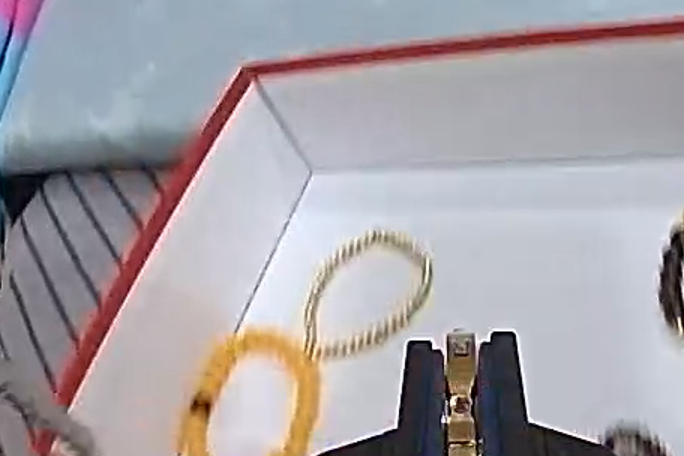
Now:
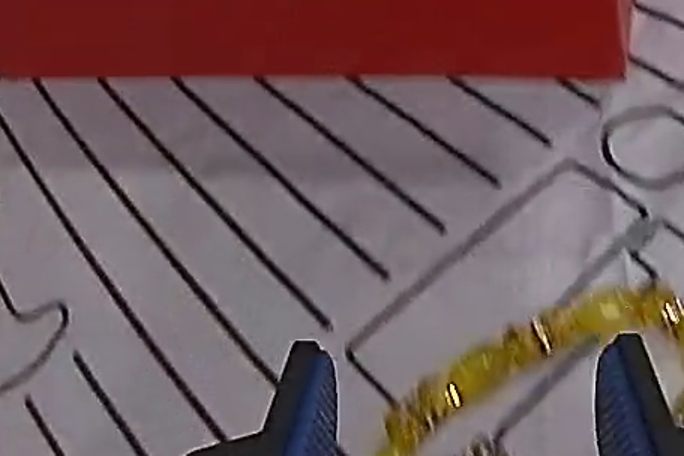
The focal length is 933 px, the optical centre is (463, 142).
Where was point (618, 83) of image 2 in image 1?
out of view
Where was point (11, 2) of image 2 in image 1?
out of view
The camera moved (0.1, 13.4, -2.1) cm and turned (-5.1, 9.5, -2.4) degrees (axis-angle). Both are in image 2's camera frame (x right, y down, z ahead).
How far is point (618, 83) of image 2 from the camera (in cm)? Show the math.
In image 1: out of view, so can't triangulate
Depth by eye ≈ 25.4 cm
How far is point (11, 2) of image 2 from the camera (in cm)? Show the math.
In image 1: out of view, so can't triangulate
Depth by eye ≈ 27.7 cm
